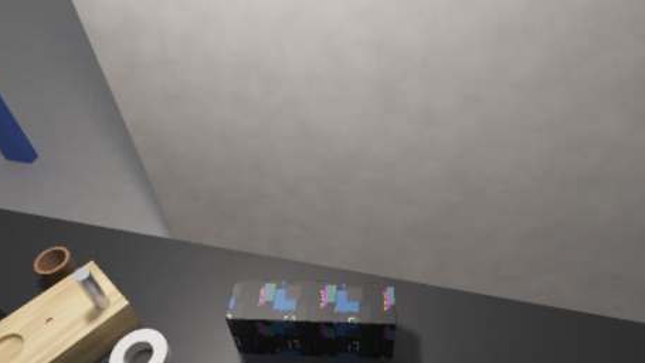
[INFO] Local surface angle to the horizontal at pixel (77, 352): 89 deg
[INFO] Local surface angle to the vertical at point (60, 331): 90 deg
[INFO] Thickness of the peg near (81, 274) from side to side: 0.6 inches
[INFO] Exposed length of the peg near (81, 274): 2.3 inches
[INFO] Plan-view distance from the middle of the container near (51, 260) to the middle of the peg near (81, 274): 4.7 inches
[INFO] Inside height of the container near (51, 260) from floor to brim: 1.1 inches
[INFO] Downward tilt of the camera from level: 45 deg
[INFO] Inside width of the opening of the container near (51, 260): 1.3 inches
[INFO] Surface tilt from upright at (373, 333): 0 deg
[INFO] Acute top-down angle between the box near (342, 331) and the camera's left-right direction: 4 deg
